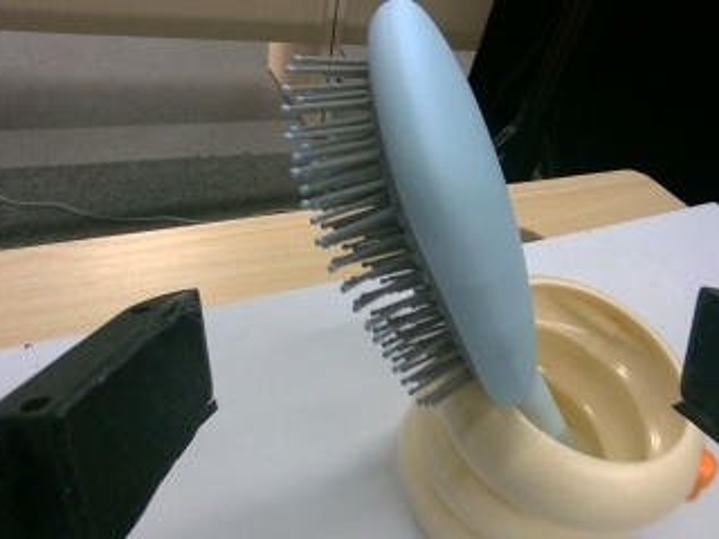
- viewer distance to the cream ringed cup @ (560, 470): 5.7 inches.
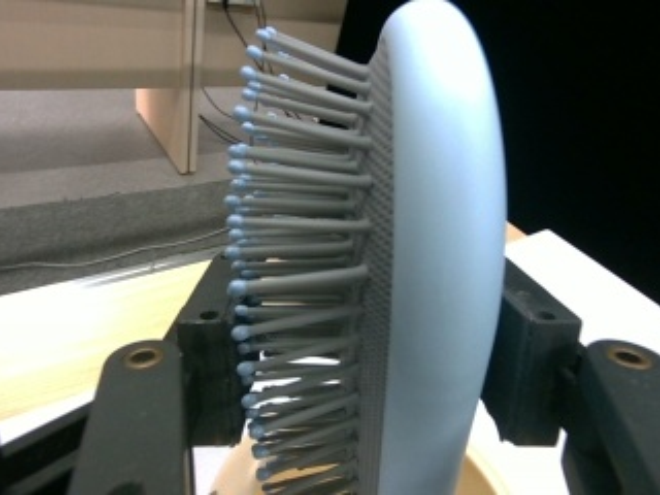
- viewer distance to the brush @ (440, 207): 2.5 inches.
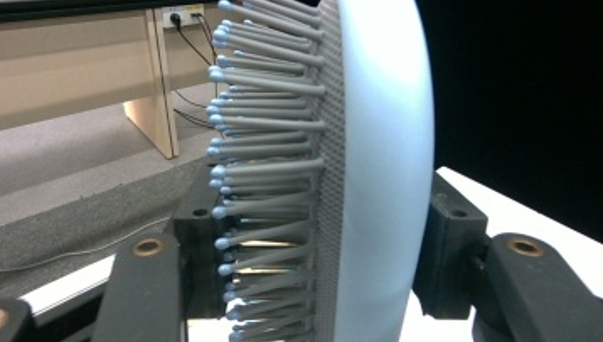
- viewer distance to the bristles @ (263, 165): 3.2 inches.
